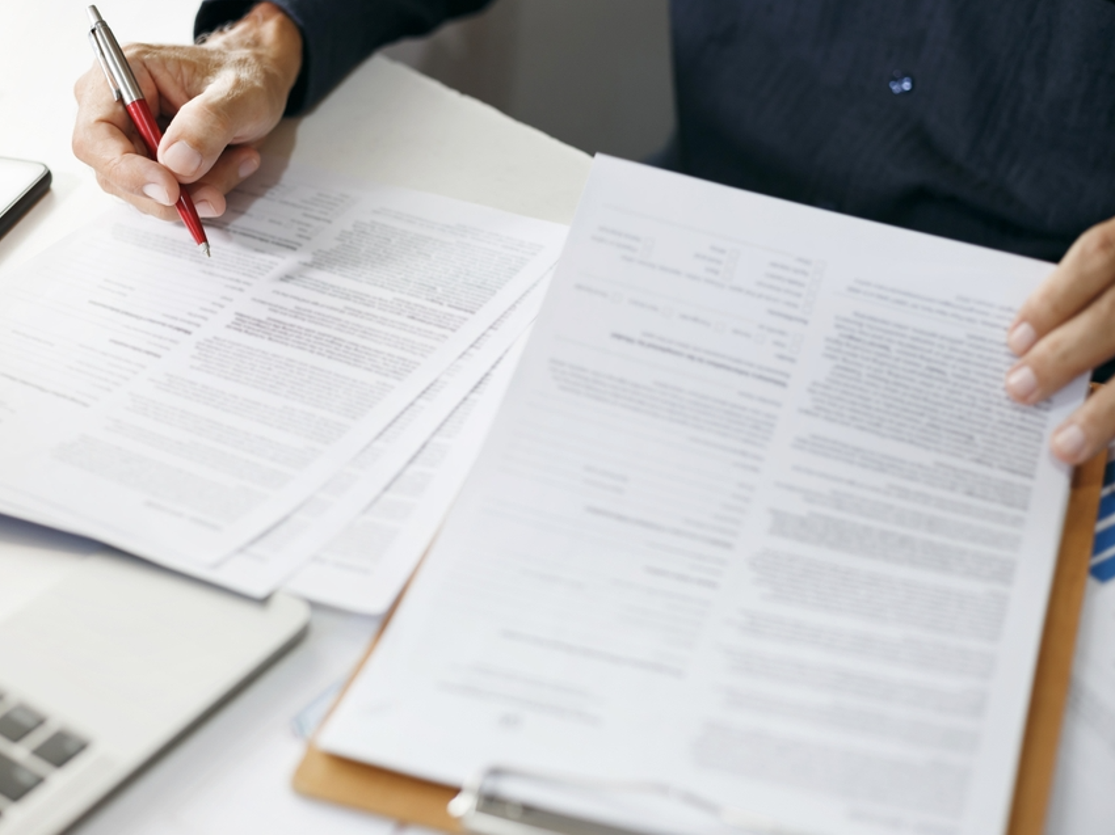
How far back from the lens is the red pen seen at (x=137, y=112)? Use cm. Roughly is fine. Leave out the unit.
57
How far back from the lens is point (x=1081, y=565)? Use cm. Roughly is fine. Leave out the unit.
44
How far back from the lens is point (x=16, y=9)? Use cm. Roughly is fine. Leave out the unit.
72
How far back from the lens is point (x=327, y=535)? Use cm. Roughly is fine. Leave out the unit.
44
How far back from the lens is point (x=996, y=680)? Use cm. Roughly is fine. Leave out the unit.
41
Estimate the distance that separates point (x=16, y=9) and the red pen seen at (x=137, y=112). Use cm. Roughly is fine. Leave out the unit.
21
